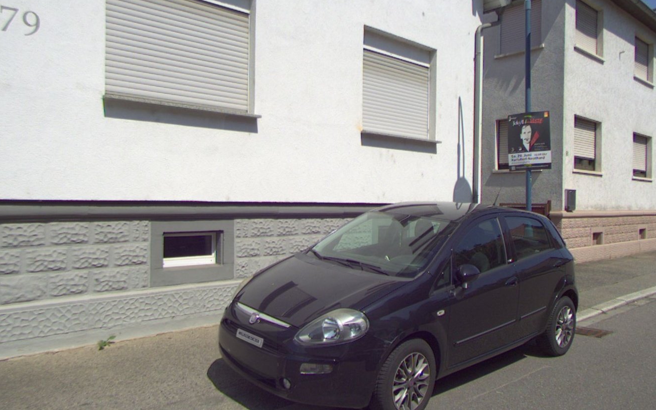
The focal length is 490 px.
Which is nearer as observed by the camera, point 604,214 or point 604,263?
point 604,263

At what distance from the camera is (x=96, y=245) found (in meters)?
4.74

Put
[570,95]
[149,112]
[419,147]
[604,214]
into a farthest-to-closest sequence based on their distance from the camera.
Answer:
[604,214], [570,95], [419,147], [149,112]

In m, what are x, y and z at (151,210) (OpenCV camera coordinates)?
(-1.85, 0.05, 5.07)

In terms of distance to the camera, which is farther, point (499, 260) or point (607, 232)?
point (607, 232)

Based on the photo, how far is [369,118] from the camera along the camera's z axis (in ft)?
24.2

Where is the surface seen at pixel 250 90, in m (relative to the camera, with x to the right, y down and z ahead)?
(-0.95, -1.34, 5.96)

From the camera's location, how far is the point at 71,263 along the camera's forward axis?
4609 mm

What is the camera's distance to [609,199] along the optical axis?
44.7 ft

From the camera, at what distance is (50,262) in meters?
4.48

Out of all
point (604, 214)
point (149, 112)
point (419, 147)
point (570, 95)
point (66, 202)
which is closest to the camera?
point (66, 202)

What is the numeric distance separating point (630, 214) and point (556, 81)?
5299 millimetres

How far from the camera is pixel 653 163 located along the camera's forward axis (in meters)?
16.3

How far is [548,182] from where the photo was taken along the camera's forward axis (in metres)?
12.2

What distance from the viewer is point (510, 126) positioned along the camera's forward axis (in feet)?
25.1

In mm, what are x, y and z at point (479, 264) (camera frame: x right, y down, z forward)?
(1417, 541, 4738)

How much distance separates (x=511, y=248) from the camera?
4.69 m

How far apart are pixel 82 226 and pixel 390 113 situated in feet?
15.6

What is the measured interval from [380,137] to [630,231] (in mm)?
10901

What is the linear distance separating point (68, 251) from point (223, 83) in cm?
247

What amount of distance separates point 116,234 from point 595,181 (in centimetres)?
1210

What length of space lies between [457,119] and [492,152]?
509cm
